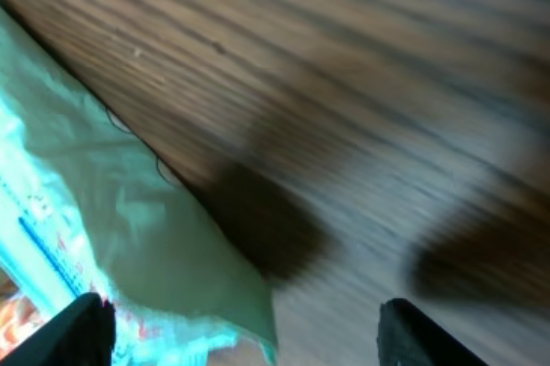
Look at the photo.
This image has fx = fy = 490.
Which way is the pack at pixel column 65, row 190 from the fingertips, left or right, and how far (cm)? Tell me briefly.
Maybe 4.1 cm left.

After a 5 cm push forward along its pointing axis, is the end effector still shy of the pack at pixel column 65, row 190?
No

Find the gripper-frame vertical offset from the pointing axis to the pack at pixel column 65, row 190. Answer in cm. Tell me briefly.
1.8 cm up in the tool frame.

